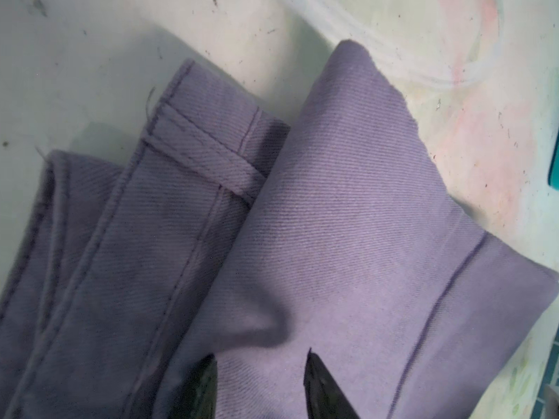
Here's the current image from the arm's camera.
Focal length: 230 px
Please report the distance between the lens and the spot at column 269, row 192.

8.9 cm.

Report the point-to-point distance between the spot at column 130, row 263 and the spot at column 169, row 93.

5.8 cm.

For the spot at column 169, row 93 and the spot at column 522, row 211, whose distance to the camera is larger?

The spot at column 522, row 211.

